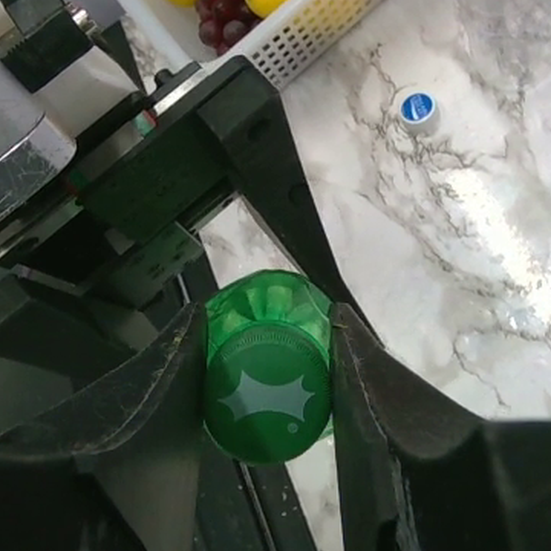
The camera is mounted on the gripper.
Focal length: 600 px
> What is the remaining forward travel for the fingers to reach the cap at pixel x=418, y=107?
11.8 in
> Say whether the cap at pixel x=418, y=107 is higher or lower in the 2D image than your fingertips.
higher
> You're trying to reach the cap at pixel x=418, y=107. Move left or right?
right
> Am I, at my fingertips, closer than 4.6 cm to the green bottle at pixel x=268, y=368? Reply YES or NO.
YES
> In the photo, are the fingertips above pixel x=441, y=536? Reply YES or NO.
YES
